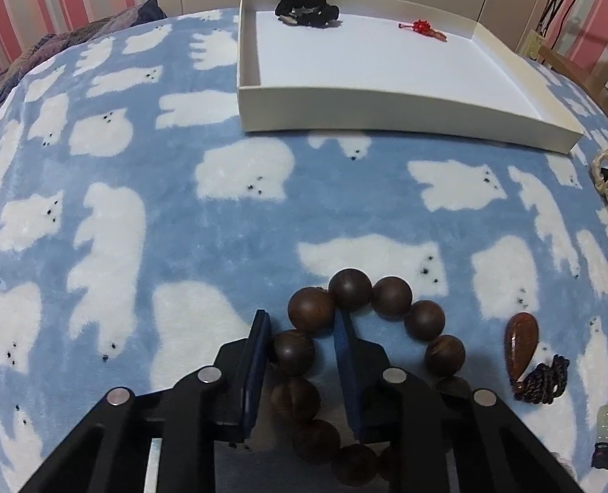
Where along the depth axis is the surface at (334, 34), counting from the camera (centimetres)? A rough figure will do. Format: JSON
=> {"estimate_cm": 26}
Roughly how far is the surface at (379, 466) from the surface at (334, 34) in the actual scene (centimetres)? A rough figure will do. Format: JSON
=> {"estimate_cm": 35}
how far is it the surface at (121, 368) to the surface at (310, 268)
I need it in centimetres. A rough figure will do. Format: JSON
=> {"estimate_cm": 10}
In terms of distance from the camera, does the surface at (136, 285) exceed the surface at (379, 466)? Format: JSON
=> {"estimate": true}
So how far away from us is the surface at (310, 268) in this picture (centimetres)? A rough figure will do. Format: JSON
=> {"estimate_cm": 14}
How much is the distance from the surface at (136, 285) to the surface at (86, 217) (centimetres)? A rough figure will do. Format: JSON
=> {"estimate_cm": 6}
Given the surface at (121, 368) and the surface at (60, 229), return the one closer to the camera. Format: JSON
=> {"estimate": "surface at (121, 368)"}
